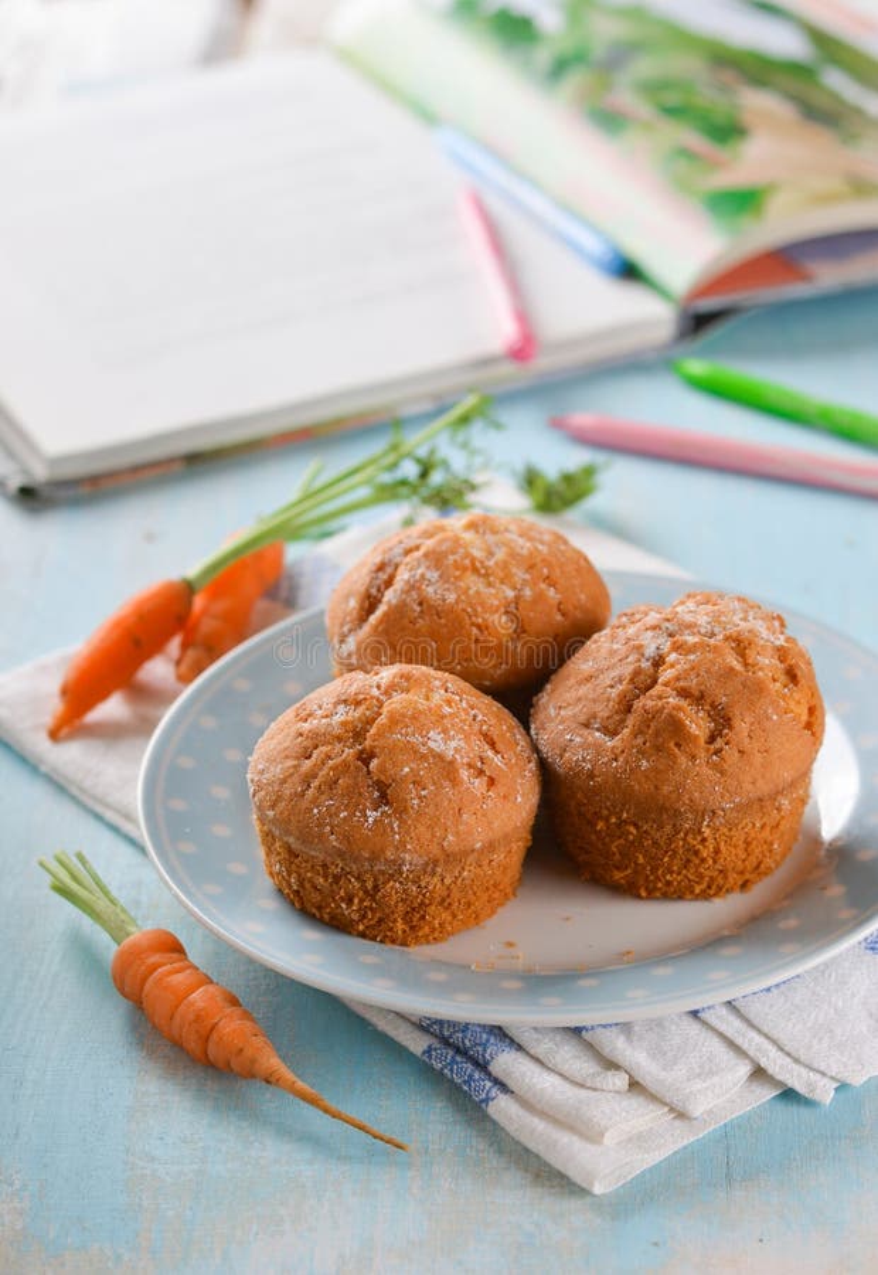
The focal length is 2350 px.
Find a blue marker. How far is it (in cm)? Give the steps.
Pixel: (531, 200)
Edge pixels: (435, 129), (625, 269)
Span in the image = sqrt((625 - 435)**2 + (269 - 129)**2) = 236 px
Actual span ~ 9.0 cm
Depth = focal length * actual span / span in the image = 2350 * 9.0 / 236 = 89.6 cm
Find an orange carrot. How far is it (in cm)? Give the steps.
Pixel: (184, 993)
Edge pixels: (40, 860), (405, 1149)
Span in the image = sqrt((405 - 40)**2 + (1149 - 860)**2) = 466 px
Actual span ~ 10.9 cm
Depth = focal length * actual span / span in the image = 2350 * 10.9 / 466 = 55.0 cm
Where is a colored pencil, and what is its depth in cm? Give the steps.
Pixel: (499, 279)
Edge pixels: (468, 190), (527, 361)
Span in the image = sqrt((527 - 468)**2 + (361 - 190)**2) = 181 px
Actual span ~ 6.5 cm
Depth = focal length * actual span / span in the image = 2350 * 6.5 / 181 = 84.4 cm
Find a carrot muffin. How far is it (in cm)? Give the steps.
Pixel: (681, 748)
Edge pixels: (622, 887), (744, 598)
Span in the image = sqrt((744 - 622)**2 + (887 - 598)**2) = 314 px
Actual span ~ 7.4 cm
Depth = focal length * actual span / span in the image = 2350 * 7.4 / 314 = 55.4 cm
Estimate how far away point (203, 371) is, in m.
0.80
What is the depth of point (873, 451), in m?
0.79
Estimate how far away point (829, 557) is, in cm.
73.4
